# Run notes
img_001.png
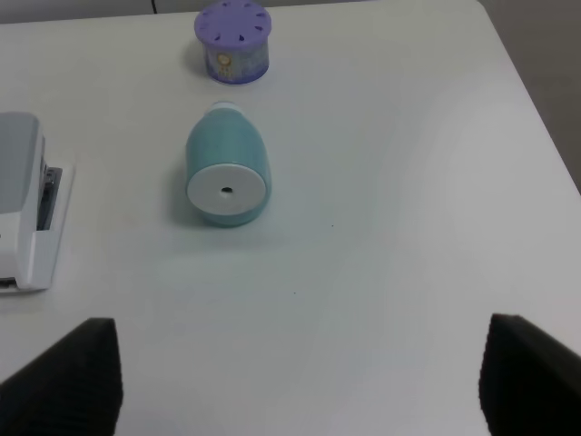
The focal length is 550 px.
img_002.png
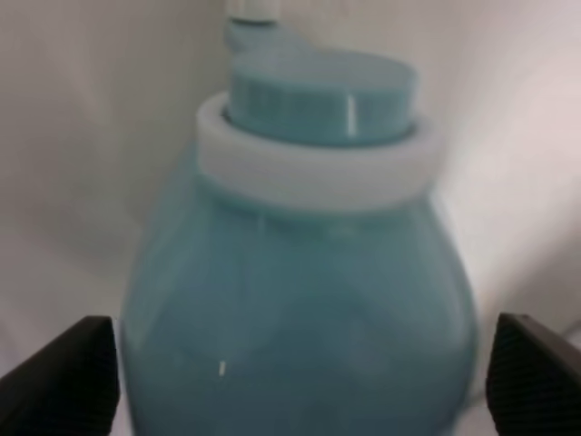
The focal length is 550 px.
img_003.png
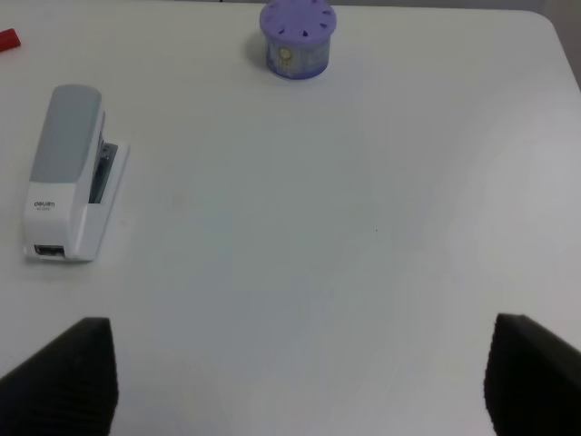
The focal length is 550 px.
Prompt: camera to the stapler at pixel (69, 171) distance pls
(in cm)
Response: 40.2 cm.

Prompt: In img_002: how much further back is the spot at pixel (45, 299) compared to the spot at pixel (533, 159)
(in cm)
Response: 2.6 cm.

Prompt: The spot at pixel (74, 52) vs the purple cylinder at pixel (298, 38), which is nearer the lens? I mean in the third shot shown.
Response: The purple cylinder at pixel (298, 38).

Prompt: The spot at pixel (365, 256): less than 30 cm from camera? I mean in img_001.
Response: No.

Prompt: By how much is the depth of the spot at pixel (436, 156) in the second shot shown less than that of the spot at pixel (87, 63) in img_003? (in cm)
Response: 44.3 cm.

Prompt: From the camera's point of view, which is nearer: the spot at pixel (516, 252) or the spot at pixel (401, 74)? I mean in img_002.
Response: The spot at pixel (401, 74).

